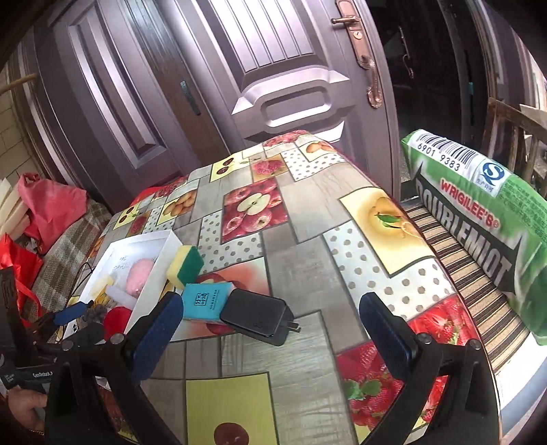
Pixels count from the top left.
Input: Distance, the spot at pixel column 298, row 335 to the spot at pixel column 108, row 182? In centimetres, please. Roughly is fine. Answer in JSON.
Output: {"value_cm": 107}
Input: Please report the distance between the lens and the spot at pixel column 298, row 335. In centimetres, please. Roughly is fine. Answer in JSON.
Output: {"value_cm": 20}
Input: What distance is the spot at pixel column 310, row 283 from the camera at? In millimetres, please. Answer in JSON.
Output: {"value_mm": 244}
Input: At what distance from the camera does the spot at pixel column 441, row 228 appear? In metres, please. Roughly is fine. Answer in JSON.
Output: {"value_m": 0.40}
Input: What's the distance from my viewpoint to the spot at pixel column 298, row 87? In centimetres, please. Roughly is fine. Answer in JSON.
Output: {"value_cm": 70}
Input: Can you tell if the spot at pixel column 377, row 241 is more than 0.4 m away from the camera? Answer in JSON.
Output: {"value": false}
